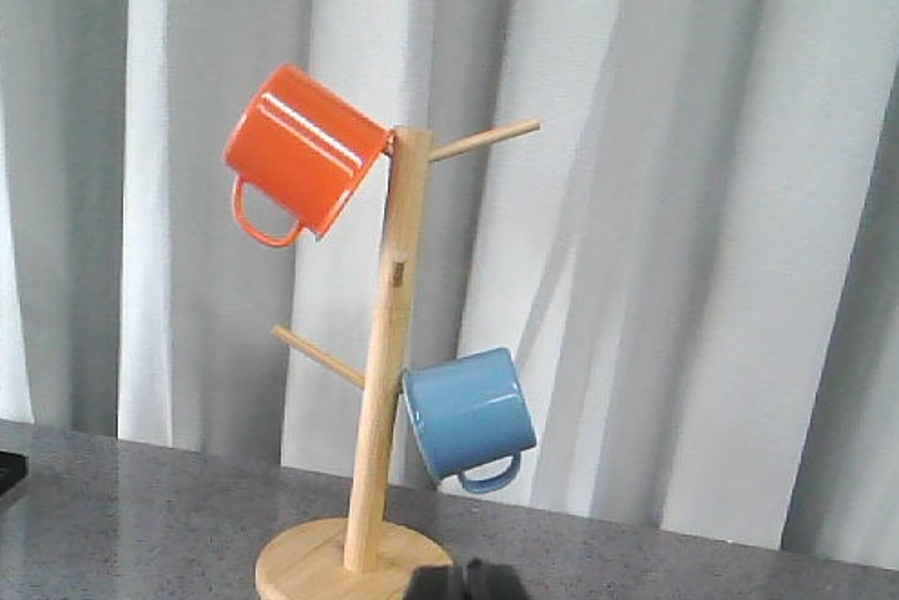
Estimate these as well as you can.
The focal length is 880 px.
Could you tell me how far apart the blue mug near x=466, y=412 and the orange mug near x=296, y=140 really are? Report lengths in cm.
Approximately 17.5 cm
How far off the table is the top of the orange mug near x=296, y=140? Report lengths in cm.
Approximately 29.8 cm
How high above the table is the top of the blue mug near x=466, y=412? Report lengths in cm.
Approximately 15.9 cm
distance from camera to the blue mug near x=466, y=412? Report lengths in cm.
Approximately 51.7 cm
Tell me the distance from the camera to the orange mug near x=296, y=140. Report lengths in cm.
Approximately 45.9 cm
